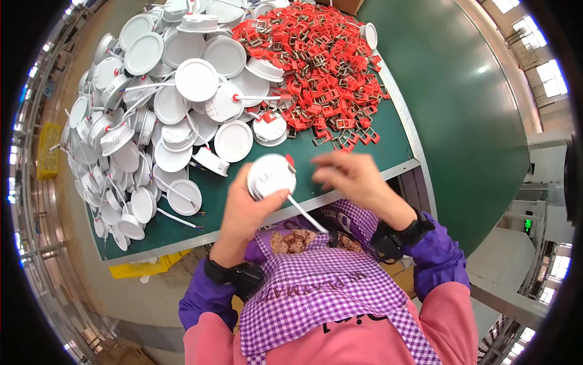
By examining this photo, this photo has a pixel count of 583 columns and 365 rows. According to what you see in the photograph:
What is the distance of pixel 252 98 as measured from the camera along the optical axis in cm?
27.6

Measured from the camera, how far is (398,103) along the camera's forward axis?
14.05 inches

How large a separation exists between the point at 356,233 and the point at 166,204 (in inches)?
17.26

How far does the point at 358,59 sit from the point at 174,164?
38.2 centimetres

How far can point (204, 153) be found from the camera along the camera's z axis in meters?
0.28

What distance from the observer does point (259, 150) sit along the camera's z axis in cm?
33.9

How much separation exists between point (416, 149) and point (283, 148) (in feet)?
0.99

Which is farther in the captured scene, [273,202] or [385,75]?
[385,75]

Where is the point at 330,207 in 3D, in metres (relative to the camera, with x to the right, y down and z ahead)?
(0.087, 0.070, 0.452)

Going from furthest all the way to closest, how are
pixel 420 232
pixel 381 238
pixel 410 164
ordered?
pixel 410 164, pixel 381 238, pixel 420 232

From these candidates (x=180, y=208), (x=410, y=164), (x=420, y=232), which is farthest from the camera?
(x=410, y=164)

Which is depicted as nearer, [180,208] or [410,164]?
[180,208]

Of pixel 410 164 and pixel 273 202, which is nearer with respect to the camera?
pixel 273 202

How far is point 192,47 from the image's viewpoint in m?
0.20

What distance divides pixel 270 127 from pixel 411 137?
1.024 ft

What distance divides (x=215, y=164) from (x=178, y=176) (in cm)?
9.5

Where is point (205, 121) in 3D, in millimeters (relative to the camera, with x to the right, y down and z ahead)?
(-158, -102, 290)

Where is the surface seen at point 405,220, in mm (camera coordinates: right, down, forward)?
(163, 61, 237)

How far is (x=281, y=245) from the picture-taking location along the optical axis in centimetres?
37.0

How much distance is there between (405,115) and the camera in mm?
361

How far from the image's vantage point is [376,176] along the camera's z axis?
0.791ft

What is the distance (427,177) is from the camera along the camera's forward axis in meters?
0.37

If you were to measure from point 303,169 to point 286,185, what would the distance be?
98mm
